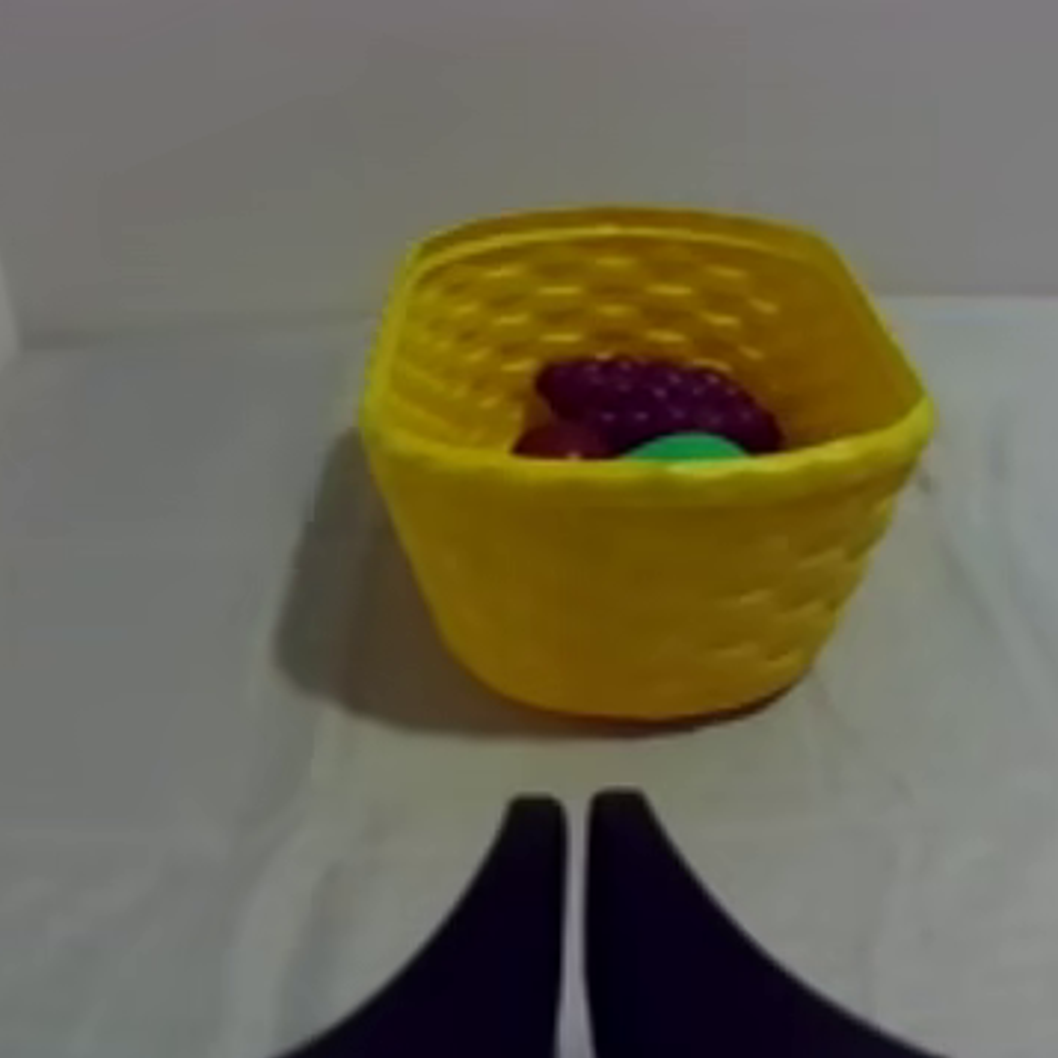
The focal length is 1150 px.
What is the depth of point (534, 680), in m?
0.388
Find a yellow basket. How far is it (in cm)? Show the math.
Position in the image: (641, 582)
Endpoints: (369, 453), (905, 475)
Apparent size = sqrt((905 - 369)^2 + (475 - 453)^2) = 536 px
Actual size ≈ 16.6 cm
Distance from the camera = focal length * actual size / apparent size = 1150 * 16.6 / 536 = 35.6 cm
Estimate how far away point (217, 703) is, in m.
0.419
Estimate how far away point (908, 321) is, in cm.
64.7
